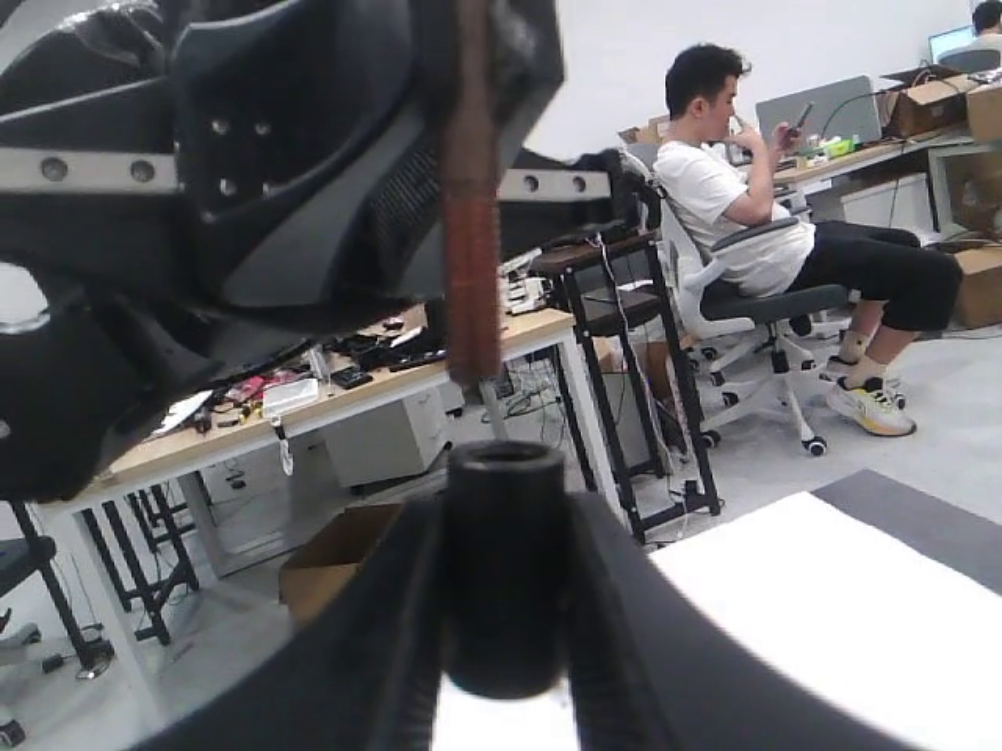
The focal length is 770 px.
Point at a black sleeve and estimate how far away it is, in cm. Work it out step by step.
Pixel: (501, 601)
Edges: (506, 440), (506, 698)
Apparent span = 698 - 440 = 258 px
Actual span ~ 3.5 cm
Distance = focal length * actual span / apparent span = 770 * 3.5 / 258 = 10.4 cm
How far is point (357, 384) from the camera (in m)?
1.700
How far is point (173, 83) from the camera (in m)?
0.157
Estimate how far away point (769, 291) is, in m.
2.330
